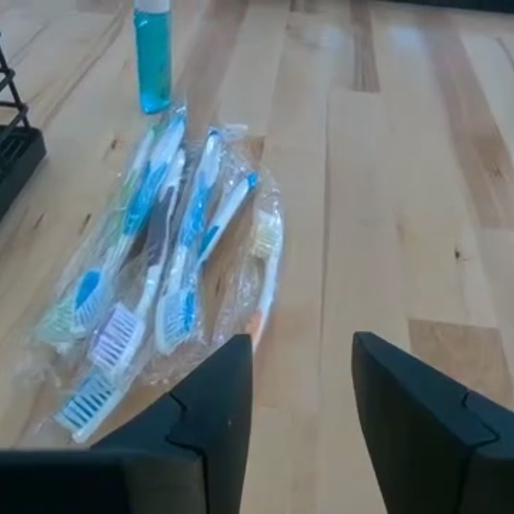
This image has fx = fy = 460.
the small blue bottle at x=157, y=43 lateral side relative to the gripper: left
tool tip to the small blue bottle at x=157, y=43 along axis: 0.243 m
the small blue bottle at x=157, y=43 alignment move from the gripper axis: 0.082 m to the left / 0.087 m up
